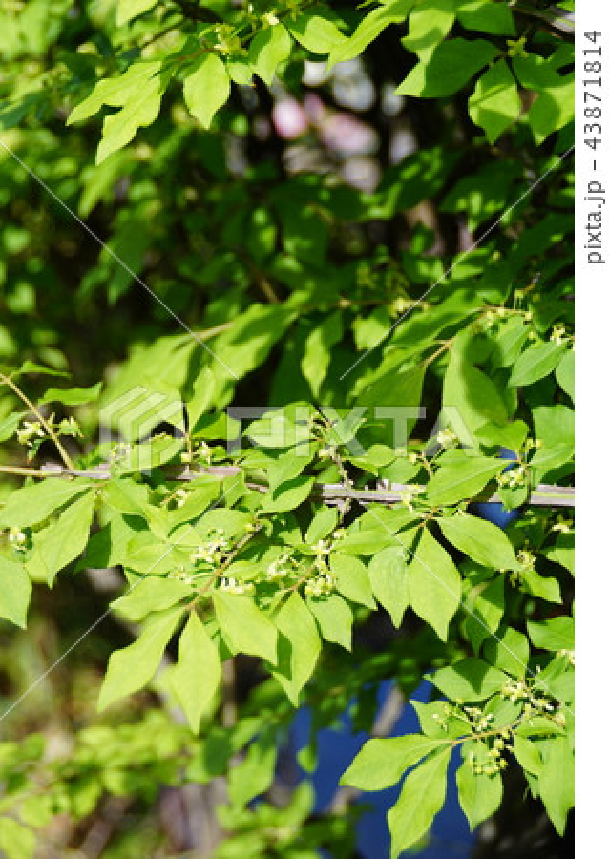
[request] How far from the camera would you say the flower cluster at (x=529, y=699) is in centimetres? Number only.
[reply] 59.4
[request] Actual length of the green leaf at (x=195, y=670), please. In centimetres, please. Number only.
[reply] 4.4
